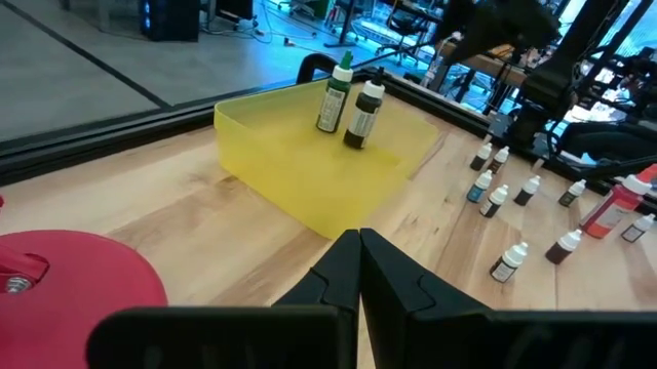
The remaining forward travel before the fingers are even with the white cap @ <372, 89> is 14 inches.
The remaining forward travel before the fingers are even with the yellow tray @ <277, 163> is 8 inches.
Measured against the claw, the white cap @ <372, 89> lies right.
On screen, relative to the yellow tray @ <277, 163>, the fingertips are lower.
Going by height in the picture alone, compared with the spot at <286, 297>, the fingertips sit higher.
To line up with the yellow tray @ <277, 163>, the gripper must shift left.
